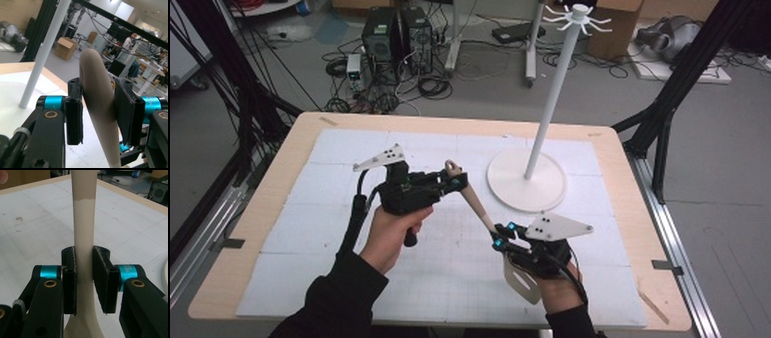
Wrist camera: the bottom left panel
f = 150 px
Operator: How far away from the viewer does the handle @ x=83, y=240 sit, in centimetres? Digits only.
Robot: 9.8
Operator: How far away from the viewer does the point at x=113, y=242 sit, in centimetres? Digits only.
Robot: 33.1
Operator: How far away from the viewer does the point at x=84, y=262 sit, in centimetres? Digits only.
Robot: 10.3
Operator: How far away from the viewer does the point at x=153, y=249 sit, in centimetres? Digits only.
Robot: 32.2
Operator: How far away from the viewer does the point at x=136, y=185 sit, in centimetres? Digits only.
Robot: 239.1
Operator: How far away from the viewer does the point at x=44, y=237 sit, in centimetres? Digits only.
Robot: 33.0
